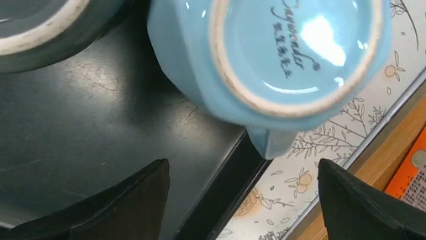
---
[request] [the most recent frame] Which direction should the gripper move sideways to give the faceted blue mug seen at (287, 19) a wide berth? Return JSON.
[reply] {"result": "left"}
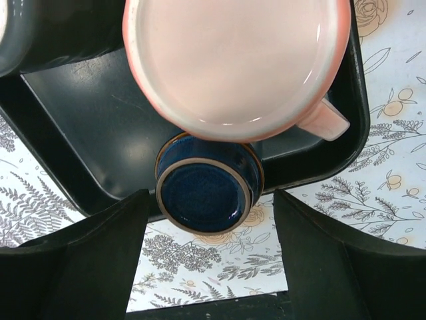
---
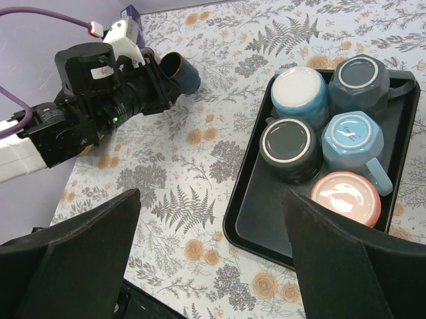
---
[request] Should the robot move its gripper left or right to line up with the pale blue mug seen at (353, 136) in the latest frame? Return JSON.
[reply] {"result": "right"}
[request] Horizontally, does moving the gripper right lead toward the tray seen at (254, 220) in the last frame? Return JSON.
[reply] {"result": true}
